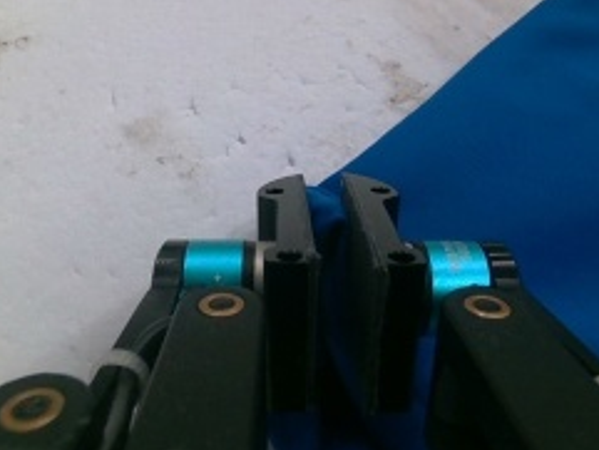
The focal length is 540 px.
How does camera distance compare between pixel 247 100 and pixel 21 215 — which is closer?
pixel 21 215

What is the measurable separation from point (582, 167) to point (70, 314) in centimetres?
12.5

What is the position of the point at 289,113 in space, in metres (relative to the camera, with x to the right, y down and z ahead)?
(-0.003, -0.031, 0.148)

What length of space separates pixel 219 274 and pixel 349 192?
0.101ft

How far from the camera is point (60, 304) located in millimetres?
112

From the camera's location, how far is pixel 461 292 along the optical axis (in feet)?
0.253

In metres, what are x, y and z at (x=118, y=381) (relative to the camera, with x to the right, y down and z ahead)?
(-0.022, 0.019, 0.065)

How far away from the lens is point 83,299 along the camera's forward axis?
11.3cm

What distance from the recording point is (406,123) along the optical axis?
138 millimetres

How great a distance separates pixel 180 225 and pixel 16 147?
0.151 feet

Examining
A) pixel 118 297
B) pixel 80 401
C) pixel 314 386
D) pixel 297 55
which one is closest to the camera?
pixel 80 401

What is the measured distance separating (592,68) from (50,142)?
0.160 meters

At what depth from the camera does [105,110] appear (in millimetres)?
139

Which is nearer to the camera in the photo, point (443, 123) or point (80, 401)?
point (80, 401)

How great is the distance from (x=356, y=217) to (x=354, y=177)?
18 mm

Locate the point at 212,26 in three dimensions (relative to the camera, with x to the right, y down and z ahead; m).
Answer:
(-0.026, -0.060, 0.161)

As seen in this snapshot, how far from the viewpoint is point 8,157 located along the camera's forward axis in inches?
5.03

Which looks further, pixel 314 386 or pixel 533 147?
pixel 533 147

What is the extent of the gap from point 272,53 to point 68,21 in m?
0.060

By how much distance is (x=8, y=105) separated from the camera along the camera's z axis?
13.5 cm

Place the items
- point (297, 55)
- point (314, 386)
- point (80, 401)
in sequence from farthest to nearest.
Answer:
point (297, 55), point (314, 386), point (80, 401)

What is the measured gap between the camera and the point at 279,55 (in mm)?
158

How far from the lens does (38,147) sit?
0.427ft
